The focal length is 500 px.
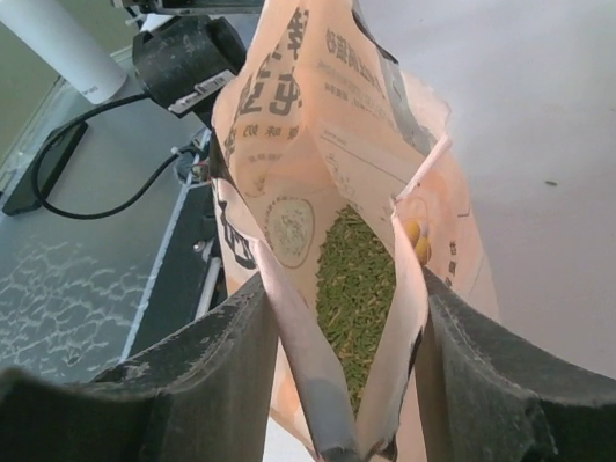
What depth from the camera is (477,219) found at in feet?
1.110

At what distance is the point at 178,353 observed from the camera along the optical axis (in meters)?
0.087

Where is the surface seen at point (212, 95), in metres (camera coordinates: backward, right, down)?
(-0.438, -0.082, -0.118)

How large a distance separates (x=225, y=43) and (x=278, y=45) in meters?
0.293

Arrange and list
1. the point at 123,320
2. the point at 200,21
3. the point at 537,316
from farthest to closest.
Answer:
the point at 123,320
the point at 200,21
the point at 537,316

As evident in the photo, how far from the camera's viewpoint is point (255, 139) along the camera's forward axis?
0.142 metres

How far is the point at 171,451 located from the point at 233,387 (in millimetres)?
31

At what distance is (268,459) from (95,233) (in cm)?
35.8

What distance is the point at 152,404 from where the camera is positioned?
5.6 centimetres

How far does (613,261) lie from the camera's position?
27.6 centimetres

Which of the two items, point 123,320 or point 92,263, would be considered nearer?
point 123,320

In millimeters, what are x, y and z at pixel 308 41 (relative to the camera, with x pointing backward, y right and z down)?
(-142, 0, -54)

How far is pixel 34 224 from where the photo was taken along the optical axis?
2.167 feet

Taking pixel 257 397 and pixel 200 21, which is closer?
pixel 257 397

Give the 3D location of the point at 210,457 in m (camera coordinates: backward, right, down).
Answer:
(-0.078, -0.015, 0.034)

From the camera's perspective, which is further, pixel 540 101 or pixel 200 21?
pixel 200 21

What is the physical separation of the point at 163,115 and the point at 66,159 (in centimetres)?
16.9

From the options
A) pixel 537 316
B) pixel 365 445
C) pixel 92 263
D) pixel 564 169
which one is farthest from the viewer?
pixel 92 263

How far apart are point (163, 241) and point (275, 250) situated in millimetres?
387

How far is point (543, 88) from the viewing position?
37.4 centimetres

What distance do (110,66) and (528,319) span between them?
70.1 centimetres

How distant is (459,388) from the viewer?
0.087 metres

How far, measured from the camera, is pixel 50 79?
3.445ft
